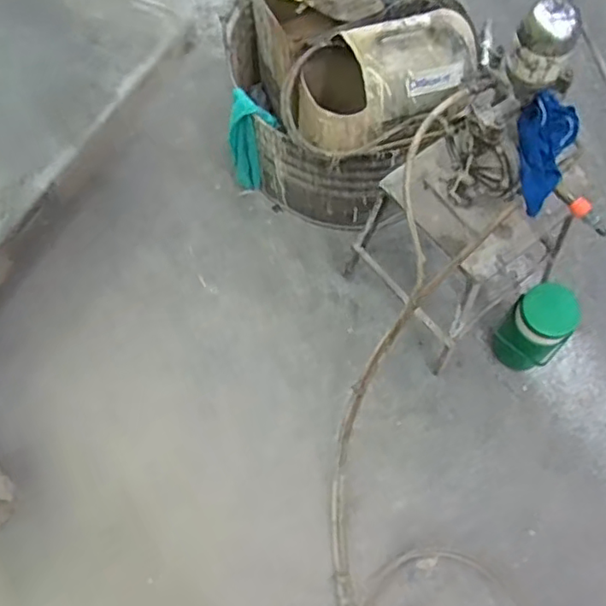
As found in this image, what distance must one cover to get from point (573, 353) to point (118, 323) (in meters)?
1.052

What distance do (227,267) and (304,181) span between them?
288 millimetres

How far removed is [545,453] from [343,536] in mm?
470

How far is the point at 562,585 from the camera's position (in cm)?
117.3

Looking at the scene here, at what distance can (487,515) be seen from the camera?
4.115ft

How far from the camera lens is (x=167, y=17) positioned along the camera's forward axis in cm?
123.0

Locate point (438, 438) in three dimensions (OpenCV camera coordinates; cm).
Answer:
(29.9, 29.8, 133.1)

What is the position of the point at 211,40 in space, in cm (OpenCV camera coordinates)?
(-26.2, -75.6, 174.5)

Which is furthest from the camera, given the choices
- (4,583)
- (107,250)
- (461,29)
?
(107,250)

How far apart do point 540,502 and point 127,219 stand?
1.130m

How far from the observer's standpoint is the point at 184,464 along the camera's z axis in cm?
134.6

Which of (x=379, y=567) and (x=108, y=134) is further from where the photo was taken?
(x=108, y=134)

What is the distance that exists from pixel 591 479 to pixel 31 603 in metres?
1.171

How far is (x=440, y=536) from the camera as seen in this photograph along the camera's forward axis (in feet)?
4.073

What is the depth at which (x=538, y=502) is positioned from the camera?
49.32 inches

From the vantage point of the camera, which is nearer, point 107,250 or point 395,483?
point 395,483

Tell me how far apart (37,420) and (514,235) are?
3.492ft

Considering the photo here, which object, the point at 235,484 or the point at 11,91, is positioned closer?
the point at 11,91

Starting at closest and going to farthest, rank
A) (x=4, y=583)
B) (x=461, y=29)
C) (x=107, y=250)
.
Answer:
(x=461, y=29)
(x=4, y=583)
(x=107, y=250)

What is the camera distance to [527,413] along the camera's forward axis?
132.7cm

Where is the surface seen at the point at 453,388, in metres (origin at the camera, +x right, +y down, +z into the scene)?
(0.342, 0.193, 1.361)

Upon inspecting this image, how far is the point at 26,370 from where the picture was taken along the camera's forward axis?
1.372 meters

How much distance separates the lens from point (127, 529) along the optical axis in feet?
4.281
